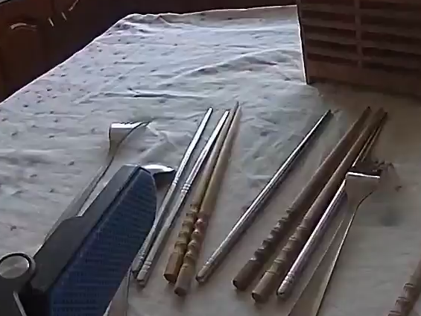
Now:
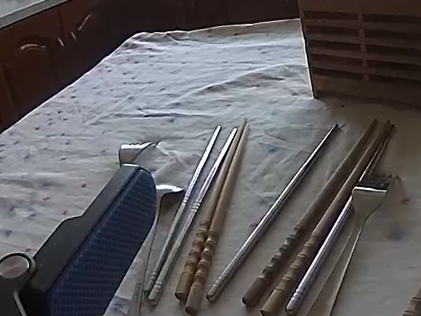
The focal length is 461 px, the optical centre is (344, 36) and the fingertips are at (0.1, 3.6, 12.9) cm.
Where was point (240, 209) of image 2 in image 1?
[231, 191]
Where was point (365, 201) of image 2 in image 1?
[358, 187]
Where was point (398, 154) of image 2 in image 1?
[391, 141]
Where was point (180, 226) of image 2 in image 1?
[170, 206]
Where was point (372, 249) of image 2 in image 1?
[365, 234]
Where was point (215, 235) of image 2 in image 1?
[206, 217]
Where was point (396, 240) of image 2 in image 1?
[389, 225]
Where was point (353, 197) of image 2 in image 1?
[346, 182]
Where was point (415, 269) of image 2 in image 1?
[409, 255]
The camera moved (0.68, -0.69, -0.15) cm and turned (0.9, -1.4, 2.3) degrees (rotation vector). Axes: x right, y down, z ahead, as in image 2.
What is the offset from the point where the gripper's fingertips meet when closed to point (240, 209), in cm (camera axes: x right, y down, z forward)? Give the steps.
In image 1: (231, 191)
Lens distortion: too large to triangulate
Depth by eye ≈ 31.2 cm
Right of the camera ≈ -7.6 cm
Down from the camera ≈ 12.6 cm
Offset = (right, down, depth) − fingertips = (-7.6, 12.6, 31.2) − (0.1, 3.6, 12.9) = (-7.7, 9.0, 18.3) cm
Between the fingers? no
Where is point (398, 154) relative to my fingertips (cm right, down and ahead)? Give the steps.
In image 1: (391, 141)
Lens distortion: small
With the camera's turn undone = (391, 141) rotated by (-0.9, 1.4, -2.3) degrees = (407, 147)
Parallax in x = 407 − 398 = 9 px, too small to triangulate
Depth by eye ≈ 36.6 cm
Right of the camera ≈ 4.4 cm
Down from the camera ≈ 9.7 cm
Offset = (right, down, depth) − fingertips = (4.4, 9.7, 36.6) − (0.1, 3.6, 12.9) = (4.3, 6.1, 23.7) cm
Between the fingers? no
